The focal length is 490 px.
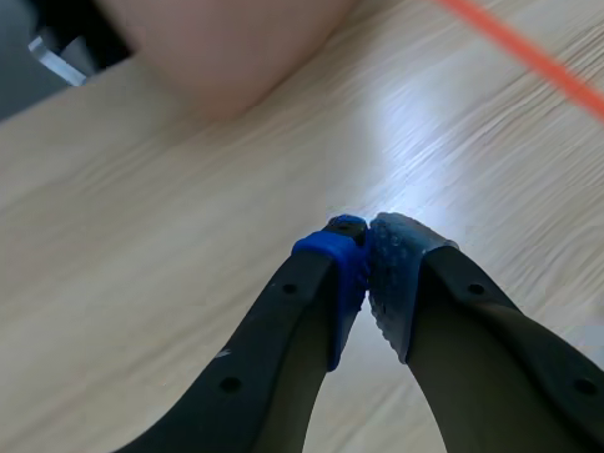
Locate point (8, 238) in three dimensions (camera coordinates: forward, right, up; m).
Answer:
(0.314, -0.183, -0.008)

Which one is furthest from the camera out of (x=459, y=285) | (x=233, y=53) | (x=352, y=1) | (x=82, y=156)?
(x=352, y=1)

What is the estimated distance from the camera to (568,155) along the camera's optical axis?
308mm

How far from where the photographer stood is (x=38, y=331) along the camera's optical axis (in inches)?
11.17

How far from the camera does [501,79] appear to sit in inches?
13.45

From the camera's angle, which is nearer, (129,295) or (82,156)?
(129,295)

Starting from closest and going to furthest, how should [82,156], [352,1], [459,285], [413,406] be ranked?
[459,285] < [413,406] < [82,156] < [352,1]

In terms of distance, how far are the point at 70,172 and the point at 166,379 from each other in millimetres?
159

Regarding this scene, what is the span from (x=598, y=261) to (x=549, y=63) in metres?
0.158

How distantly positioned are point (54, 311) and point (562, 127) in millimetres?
338

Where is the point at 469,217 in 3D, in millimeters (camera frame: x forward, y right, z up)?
(294, 102, 5)

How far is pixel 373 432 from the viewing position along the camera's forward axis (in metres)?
0.244

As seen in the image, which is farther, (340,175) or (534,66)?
(534,66)

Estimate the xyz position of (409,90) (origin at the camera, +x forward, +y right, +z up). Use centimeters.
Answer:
(34.4, 7.7, 9.7)

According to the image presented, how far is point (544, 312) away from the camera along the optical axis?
0.864 ft

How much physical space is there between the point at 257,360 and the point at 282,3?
0.949ft

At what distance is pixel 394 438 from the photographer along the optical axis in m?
0.242

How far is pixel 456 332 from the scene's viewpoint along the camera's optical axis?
0.263ft

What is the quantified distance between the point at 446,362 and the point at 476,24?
35.4cm

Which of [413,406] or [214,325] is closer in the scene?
[413,406]

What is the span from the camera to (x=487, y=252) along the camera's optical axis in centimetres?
28.3

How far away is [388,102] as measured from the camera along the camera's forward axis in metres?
0.340

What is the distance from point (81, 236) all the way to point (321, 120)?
0.563 feet
